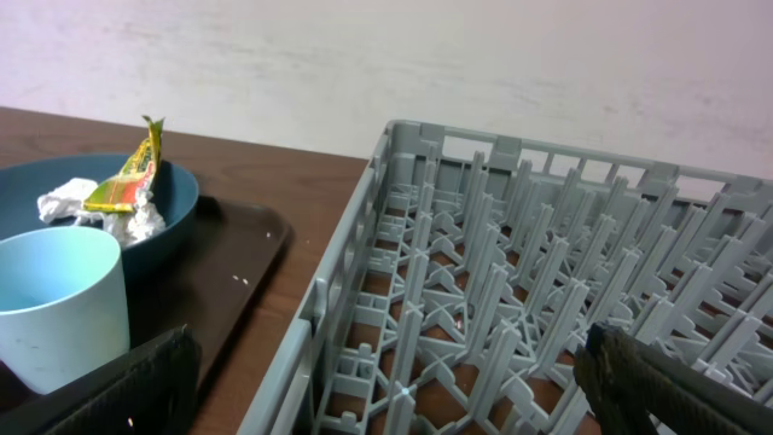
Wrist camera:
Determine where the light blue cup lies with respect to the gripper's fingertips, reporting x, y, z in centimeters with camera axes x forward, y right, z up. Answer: (15.5, -22.1, -0.9)
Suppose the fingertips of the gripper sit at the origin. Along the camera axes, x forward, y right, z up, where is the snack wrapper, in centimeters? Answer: (26.9, -25.1, 5.2)
